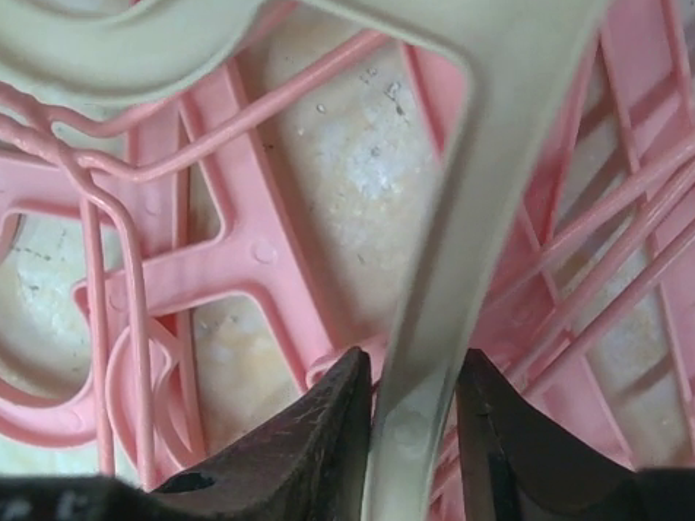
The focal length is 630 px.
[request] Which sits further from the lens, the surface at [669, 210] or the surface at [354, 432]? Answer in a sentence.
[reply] I think the surface at [669, 210].
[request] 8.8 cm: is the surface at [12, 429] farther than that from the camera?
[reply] yes
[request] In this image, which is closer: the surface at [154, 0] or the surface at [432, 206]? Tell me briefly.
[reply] Looks like the surface at [432, 206].
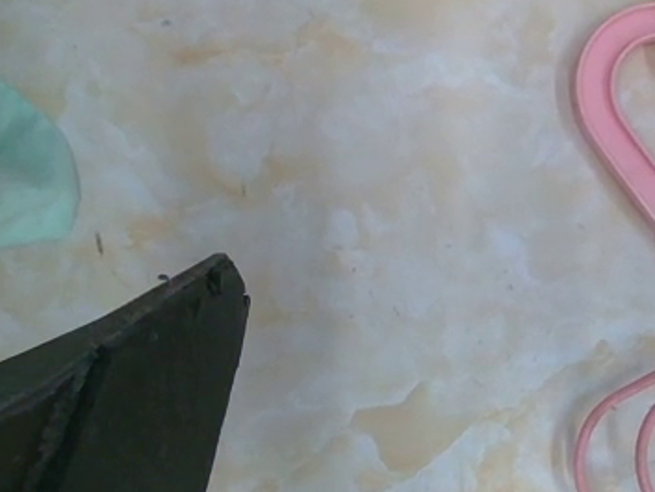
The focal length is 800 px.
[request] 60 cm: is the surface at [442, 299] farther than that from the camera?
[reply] no
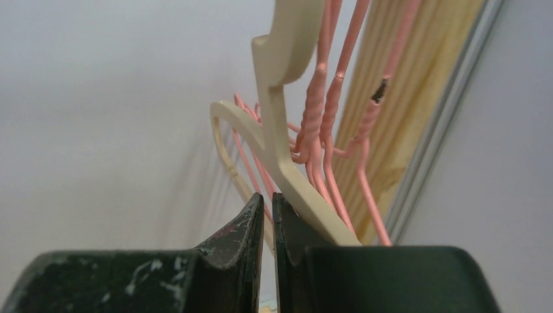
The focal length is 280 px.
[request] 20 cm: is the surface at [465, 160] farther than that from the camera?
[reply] yes
